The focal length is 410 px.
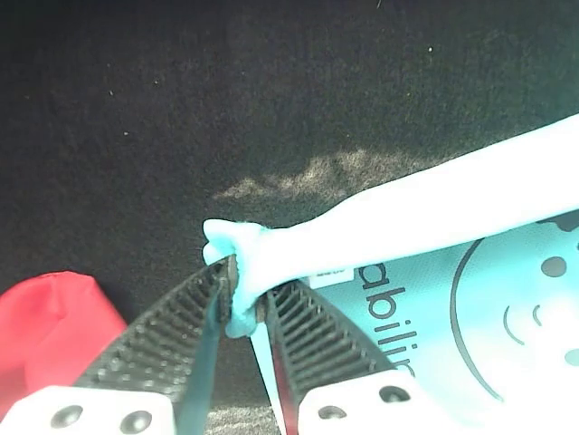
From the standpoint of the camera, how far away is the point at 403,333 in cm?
16.6

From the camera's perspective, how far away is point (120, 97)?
0.611 feet

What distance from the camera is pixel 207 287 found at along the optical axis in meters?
0.116

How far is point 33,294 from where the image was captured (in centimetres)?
18.8

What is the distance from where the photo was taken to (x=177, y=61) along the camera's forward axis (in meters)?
0.182

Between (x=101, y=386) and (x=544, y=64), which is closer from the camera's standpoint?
(x=101, y=386)

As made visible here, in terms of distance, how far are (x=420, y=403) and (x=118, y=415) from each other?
2.09 inches

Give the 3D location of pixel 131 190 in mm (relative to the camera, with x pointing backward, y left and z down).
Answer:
(-189, 68, -10)

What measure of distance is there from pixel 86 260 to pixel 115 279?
0.054 ft

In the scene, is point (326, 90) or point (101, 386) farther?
point (326, 90)

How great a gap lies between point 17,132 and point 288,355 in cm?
17.5

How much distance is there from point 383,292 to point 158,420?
0.376ft

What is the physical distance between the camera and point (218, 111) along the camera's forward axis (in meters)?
0.181

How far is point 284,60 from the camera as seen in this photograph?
0.176 meters

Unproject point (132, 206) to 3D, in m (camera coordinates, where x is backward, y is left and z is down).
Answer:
(-0.190, 0.068, -0.002)

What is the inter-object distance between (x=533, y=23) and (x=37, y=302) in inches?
9.53

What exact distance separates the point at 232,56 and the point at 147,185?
6.8cm

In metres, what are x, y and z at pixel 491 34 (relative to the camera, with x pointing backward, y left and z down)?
(-0.166, -0.085, -0.071)

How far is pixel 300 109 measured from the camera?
17.7 centimetres

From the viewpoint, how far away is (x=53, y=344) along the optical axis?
188 mm
